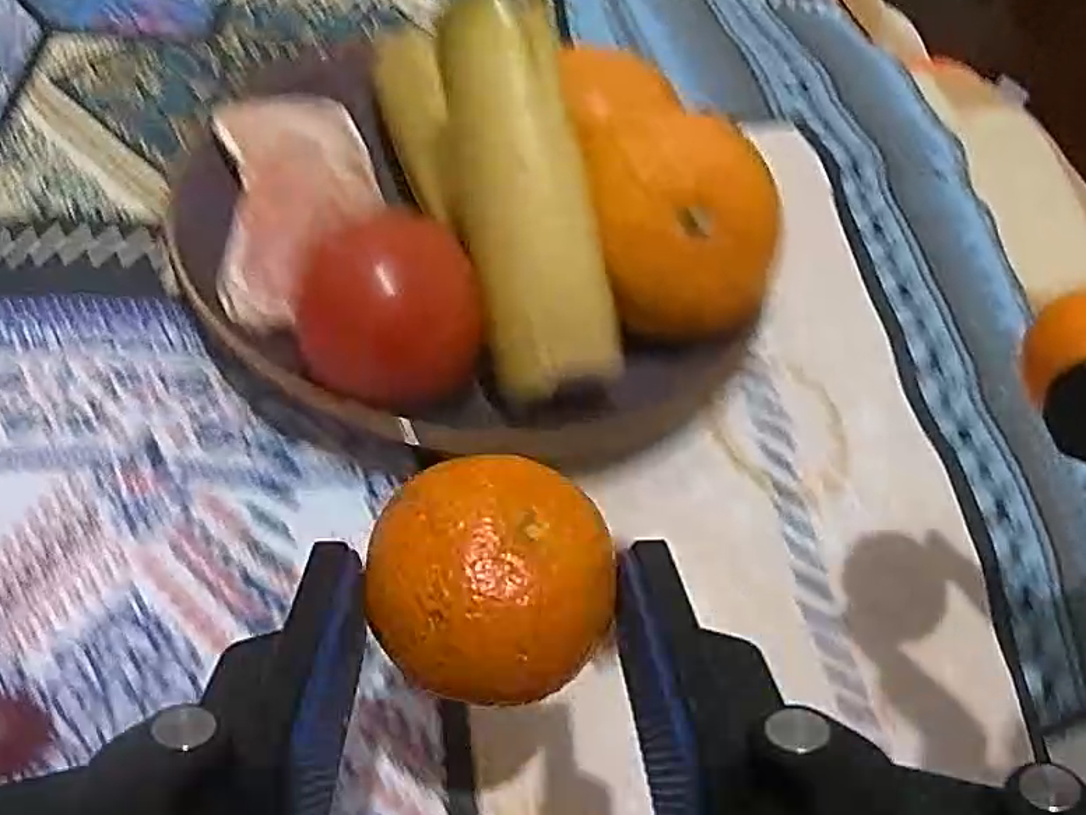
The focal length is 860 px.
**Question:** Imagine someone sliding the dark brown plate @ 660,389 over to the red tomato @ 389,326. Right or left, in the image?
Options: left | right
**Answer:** left

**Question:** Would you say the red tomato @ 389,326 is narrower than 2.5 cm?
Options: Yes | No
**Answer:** No

